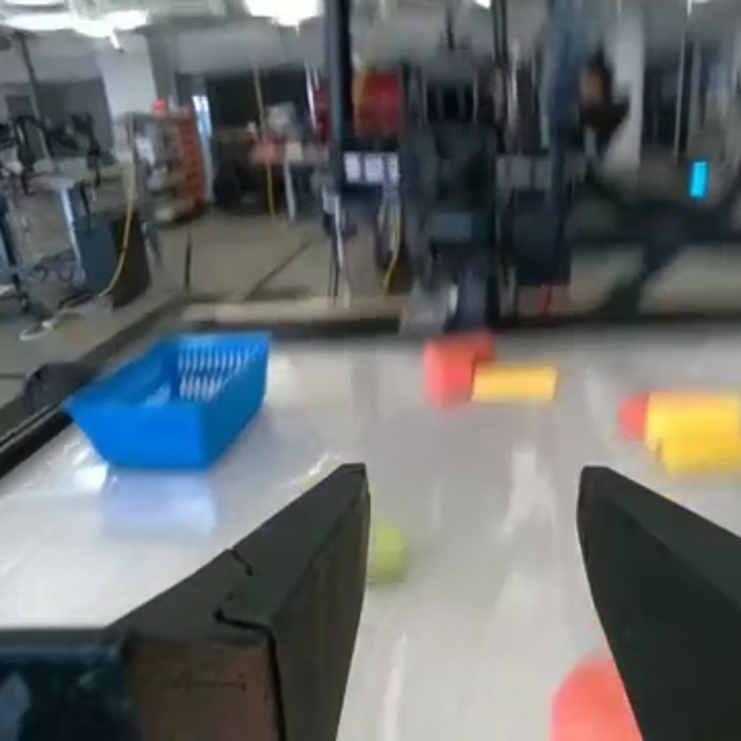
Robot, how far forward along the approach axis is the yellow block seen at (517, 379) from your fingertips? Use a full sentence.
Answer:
The fingertips would draw even with the yellow block seen at (517, 379) after a forward move of 14.6 in.
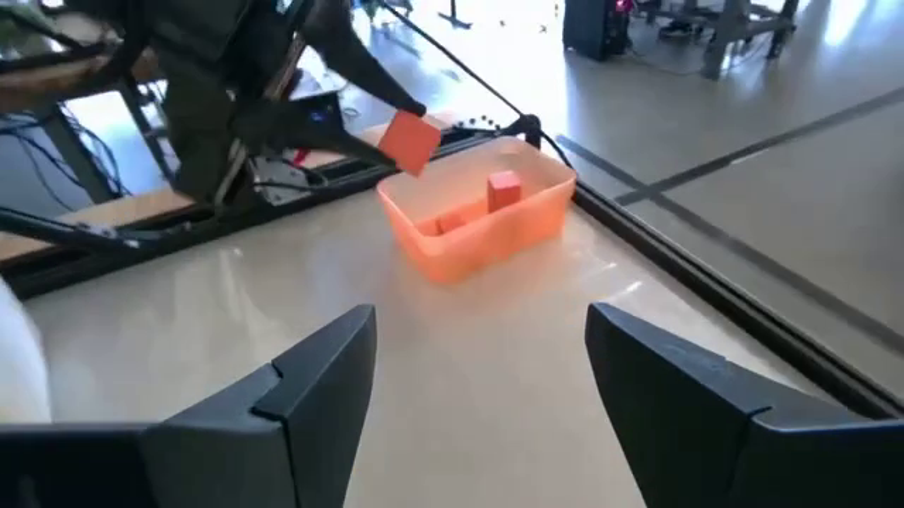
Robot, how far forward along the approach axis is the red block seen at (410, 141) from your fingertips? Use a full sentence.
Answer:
The fingertips would draw even with the red block seen at (410, 141) after a forward move of 7.0 in.
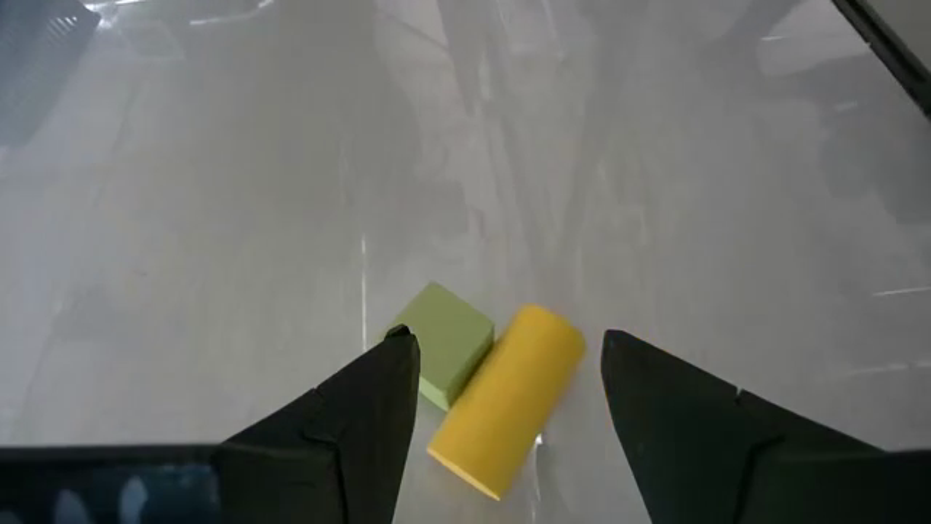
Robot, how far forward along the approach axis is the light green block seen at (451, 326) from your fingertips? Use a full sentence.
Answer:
The fingertips would draw even with the light green block seen at (451, 326) after a forward move of 2.0 in.
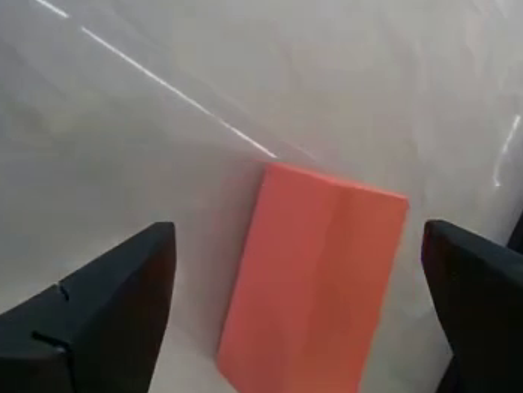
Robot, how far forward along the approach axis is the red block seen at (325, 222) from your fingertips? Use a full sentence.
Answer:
The fingertips would draw even with the red block seen at (325, 222) after a forward move of 0.4 in.
